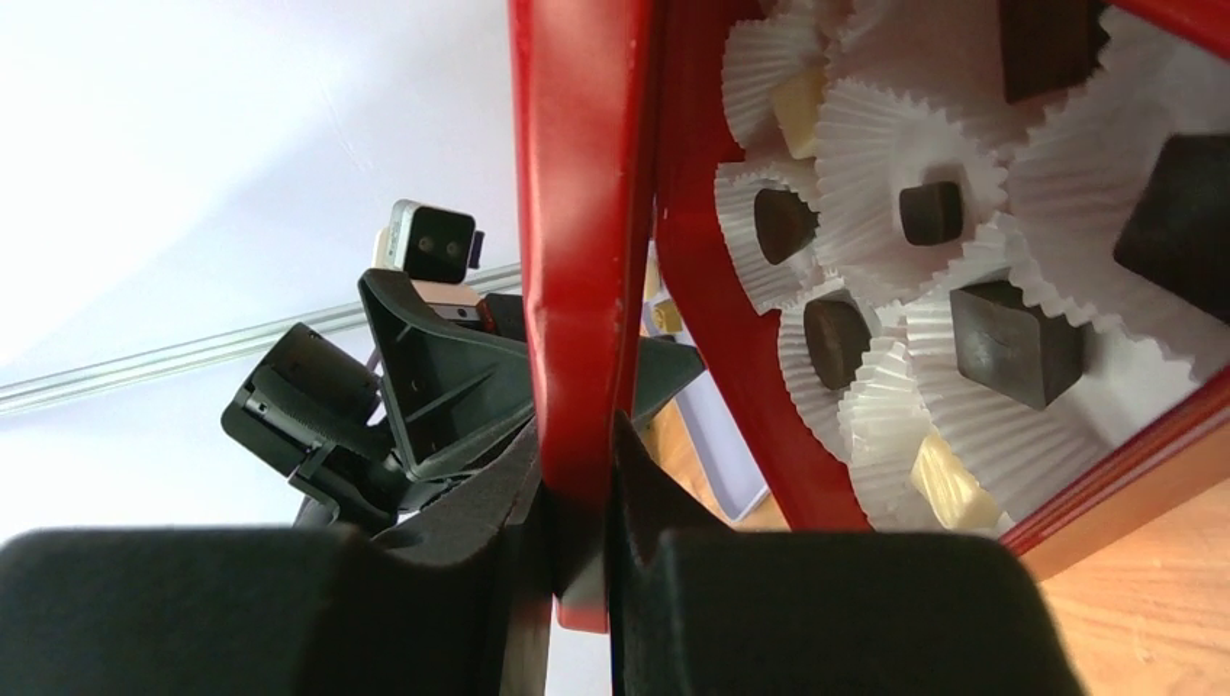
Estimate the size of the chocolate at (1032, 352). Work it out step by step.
Actual size ≈ 3.3 cm
Opposite edges: (952, 312), (1079, 376)
Size in the image = √((1079 − 952)² + (376 − 312)²) = 142 px
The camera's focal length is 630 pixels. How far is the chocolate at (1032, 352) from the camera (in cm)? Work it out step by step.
Distance from the camera = focal length × actual size ÷ size in the image = 630 × 3.3 ÷ 142 = 14.6 cm
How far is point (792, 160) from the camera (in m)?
0.227
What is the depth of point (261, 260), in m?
0.798
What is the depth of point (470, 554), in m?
0.063
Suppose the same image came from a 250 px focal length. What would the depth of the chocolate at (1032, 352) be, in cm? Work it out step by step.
Distance from the camera = focal length × actual size ÷ size in the image = 250 × 3.3 ÷ 142 = 5.8 cm
